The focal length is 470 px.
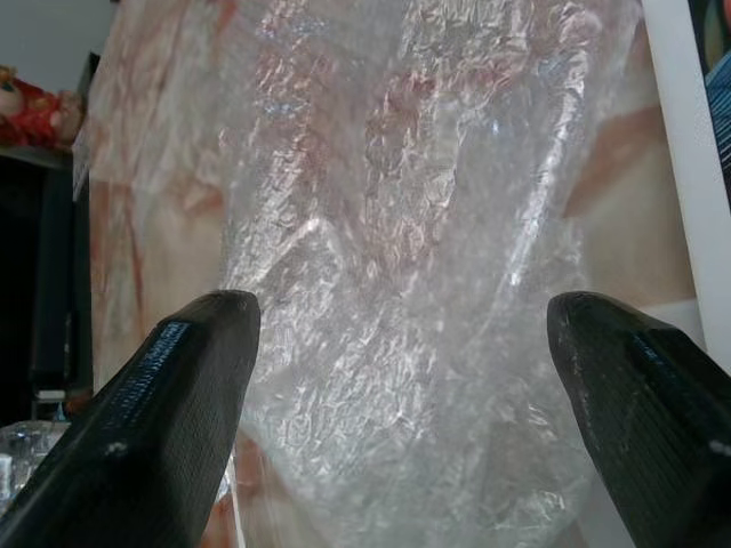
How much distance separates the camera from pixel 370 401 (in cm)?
15.2

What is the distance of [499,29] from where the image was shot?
0.441 feet

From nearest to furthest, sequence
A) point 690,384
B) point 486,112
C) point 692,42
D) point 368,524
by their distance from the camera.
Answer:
point 690,384 → point 692,42 → point 486,112 → point 368,524

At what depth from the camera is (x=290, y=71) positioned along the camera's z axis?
23.3 centimetres

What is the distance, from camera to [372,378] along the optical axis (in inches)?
5.91

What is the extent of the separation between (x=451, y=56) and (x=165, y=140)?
35.5 centimetres

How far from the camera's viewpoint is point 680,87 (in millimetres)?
105

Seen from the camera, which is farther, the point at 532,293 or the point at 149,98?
the point at 149,98

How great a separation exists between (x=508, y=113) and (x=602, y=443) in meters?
0.087

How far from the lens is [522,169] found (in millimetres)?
122

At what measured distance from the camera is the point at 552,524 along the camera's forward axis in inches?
4.33

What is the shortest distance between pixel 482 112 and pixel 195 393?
0.108 metres

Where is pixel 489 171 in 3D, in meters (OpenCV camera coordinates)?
(0.033, -0.028, 0.126)

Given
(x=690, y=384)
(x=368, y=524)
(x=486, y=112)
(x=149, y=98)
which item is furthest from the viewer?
(x=149, y=98)

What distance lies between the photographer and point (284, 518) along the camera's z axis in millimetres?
201

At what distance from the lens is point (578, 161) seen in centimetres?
12.1

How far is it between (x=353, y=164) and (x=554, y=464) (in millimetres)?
120

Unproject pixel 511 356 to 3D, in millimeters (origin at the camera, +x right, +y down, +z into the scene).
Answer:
(36, 21, 118)

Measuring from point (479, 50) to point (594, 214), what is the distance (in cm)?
6.0

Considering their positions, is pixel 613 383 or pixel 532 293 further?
pixel 532 293

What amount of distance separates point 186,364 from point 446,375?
8.0cm

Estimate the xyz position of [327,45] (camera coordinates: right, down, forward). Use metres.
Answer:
(-0.019, -0.107, 0.215)
